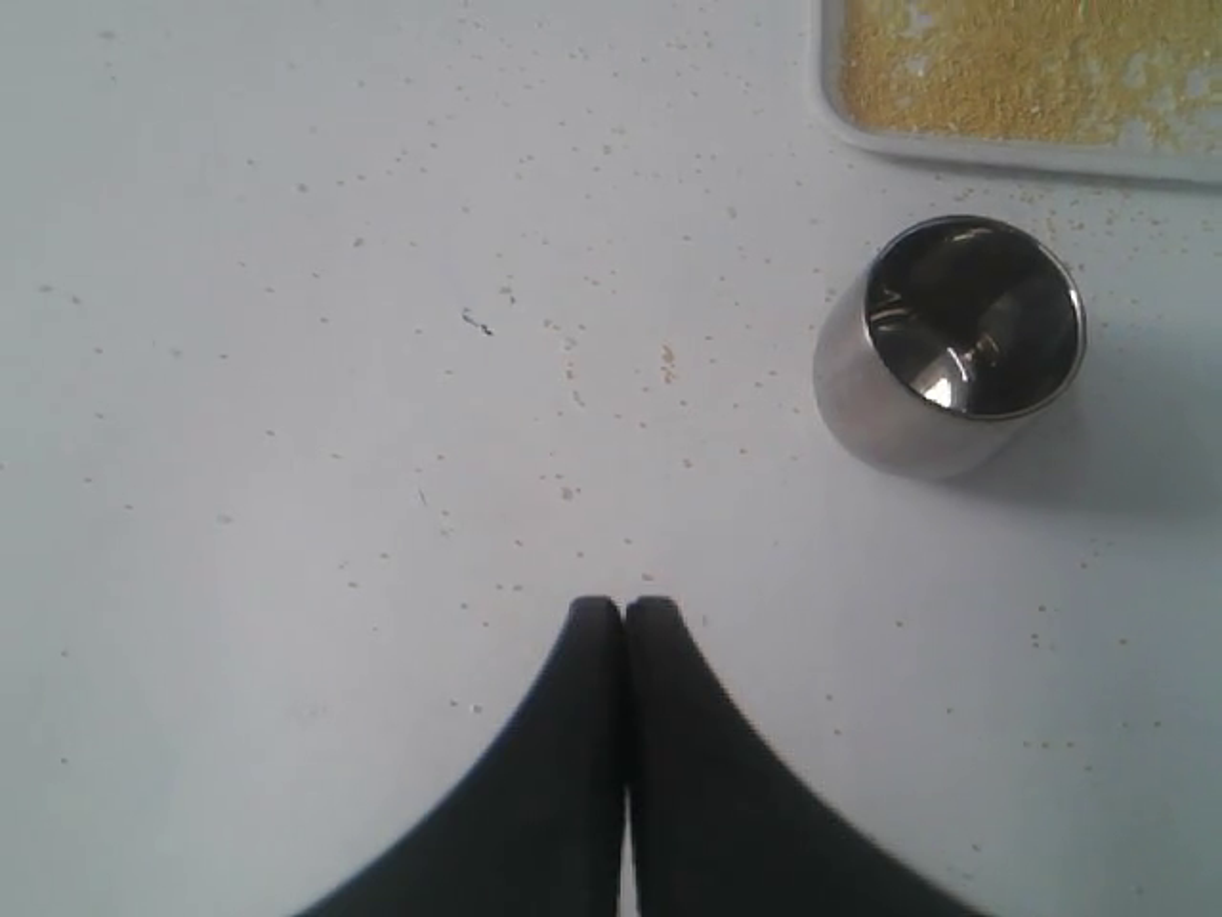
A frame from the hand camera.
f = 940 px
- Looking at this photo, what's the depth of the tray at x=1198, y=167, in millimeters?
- 375 mm or so.
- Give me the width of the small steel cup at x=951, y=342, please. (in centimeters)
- It's about 8.7 cm across.
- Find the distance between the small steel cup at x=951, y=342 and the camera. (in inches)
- 13.5 in or so.
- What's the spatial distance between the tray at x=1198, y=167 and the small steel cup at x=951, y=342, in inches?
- My estimate is 5.3 in.
